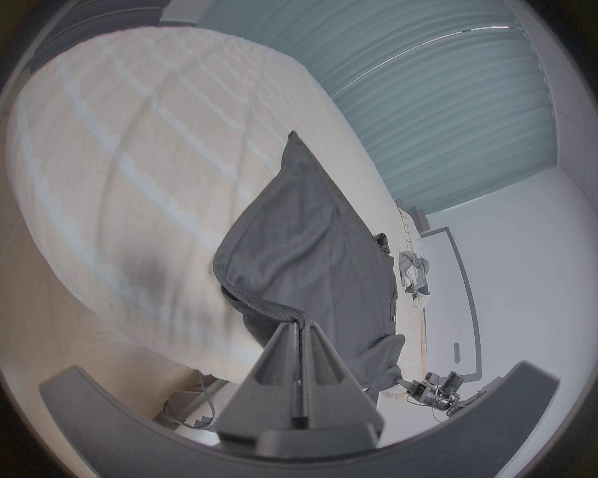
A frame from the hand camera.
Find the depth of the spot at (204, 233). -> approximately 142 mm
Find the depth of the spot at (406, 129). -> approximately 1150 mm
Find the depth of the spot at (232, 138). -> approximately 194 mm
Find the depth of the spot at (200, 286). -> approximately 127 mm
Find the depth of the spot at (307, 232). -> approximately 250 mm
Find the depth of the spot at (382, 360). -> approximately 322 mm
